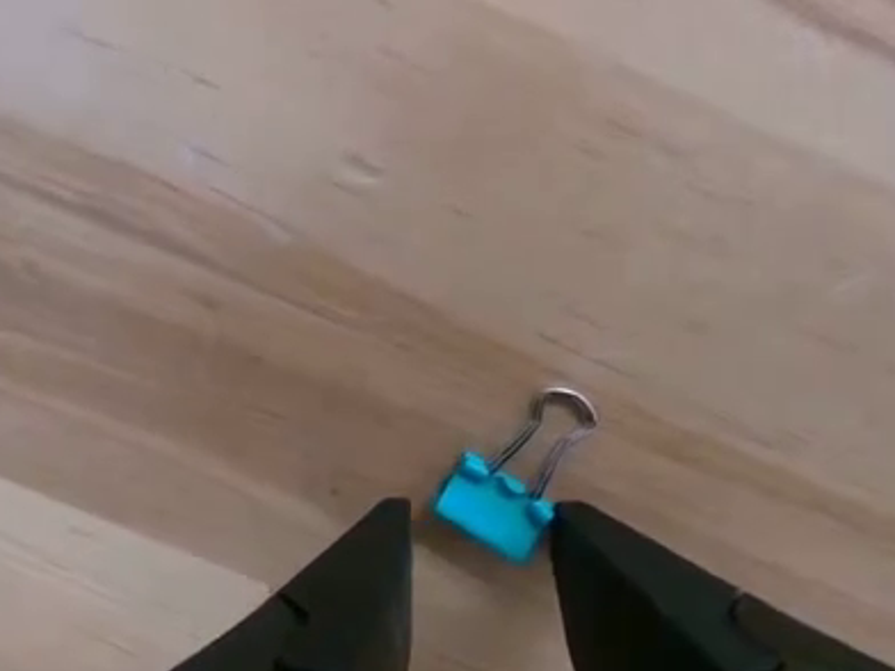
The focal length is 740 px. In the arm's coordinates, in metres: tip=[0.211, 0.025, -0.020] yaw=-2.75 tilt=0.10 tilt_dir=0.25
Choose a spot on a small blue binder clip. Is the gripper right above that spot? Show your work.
Small blue binder clip: pixel (494, 505)
Going straight down, the gripper lands at: (496, 528)
Gap right in the image ≈ 0.000 m
Gap up in the image ≈ 0.007 m
Image right, in the arm's axes = (cos(yaw), sin(yaw)) = (cos(-2.75), sin(-2.75)) = (-0.924, -0.382)
Image up, in the arm's axes = (-sin(yaw), cos(yaw)) = (0.382, -0.924)
Move = gap right × image right + gap up × image up = 0.000 × (-0.924, -0.382) + 0.007 × (0.382, -0.924) = (0.003, -0.006) m
New position = tip + move = (0.211, 0.025) + (0.003, -0.006) = (0.214, 0.019) m
Length of the move = √(0.003² + (-0.006)²) = 0.007 m
Lined up (within 0.02 m)? 0.007 < 0.02, so yes
